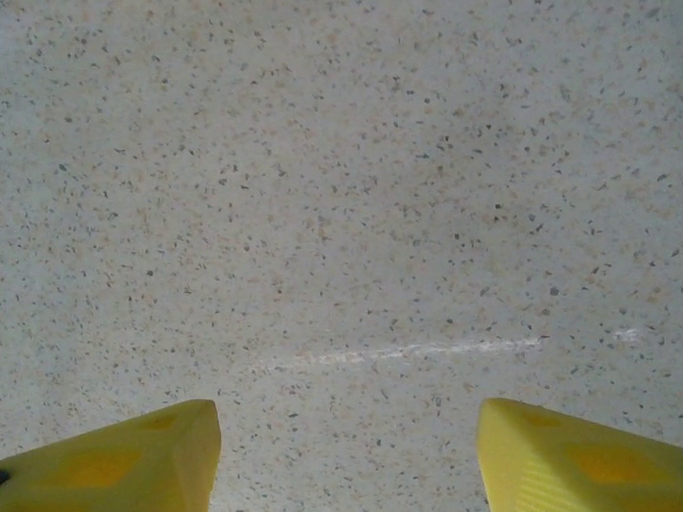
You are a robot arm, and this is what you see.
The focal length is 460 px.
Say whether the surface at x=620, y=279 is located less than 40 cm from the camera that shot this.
Yes
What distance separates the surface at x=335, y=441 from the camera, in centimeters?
25 cm
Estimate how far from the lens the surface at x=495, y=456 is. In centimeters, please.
8 cm
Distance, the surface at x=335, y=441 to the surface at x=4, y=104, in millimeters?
258 mm
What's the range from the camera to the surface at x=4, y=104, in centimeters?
24 cm
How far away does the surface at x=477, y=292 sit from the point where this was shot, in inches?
8 in
